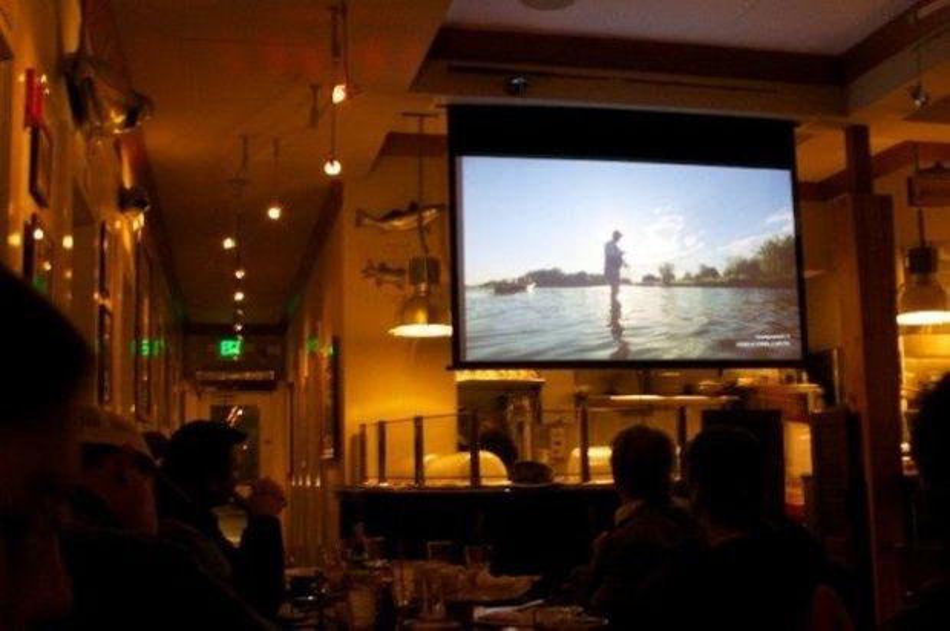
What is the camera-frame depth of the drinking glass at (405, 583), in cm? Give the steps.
Opposite edges: (404, 560), (404, 606)
Physical span parallel to the image plane: about 12.3 cm
Apparent span = 606 - 560 = 46 px
Focal length: about 1170 px
Distance from the camera = focal length * physical span / apparent span = 1170 * 12.3 / 46 = 312.8 cm
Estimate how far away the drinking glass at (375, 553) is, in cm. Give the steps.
Opposite edges: (374, 536), (376, 567)
Physical span parallel to the image plane: about 10.5 cm
Apparent span = sqrt((376 - 374)^2 + (567 - 536)^2) = 31 px
Distance from the camera = focal length * physical span / apparent span = 1170 * 10.5 / 31 = 396.3 cm
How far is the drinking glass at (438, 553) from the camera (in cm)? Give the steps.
Opposite edges: (425, 550), (455, 550)
Physical span parallel to the image plane: about 9.1 cm
Apparent span = 455 - 425 = 30 px
Distance from the camera = focal length * physical span / apparent span = 1170 * 9.1 / 30 = 354.9 cm
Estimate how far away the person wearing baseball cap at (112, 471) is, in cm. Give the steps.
Opposite edges: (117, 415), (117, 526)
Physical span parallel to the image plane: about 17.2 cm
Apparent span = 526 - 415 = 111 px
Distance from the camera = focal length * physical span / apparent span = 1170 * 17.2 / 111 = 181.3 cm
